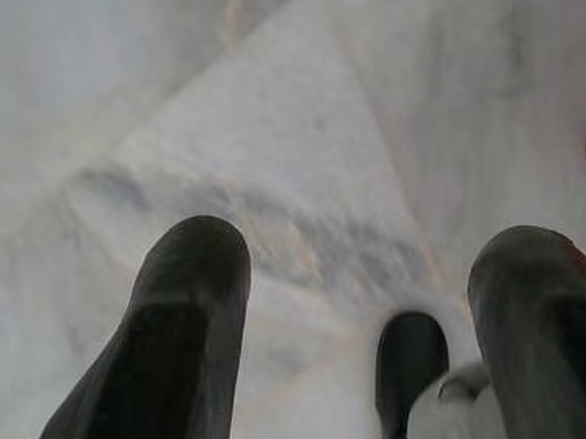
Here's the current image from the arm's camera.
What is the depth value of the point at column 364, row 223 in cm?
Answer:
That's 66 centimetres.
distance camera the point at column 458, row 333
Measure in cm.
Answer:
Depth: 64 centimetres.
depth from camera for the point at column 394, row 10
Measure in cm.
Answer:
68 centimetres or so.
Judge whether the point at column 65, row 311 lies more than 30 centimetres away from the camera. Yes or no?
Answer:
Yes
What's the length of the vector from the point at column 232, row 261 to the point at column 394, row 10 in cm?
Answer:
About 64 centimetres.
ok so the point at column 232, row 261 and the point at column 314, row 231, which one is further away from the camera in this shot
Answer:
The point at column 314, row 231 is more distant.
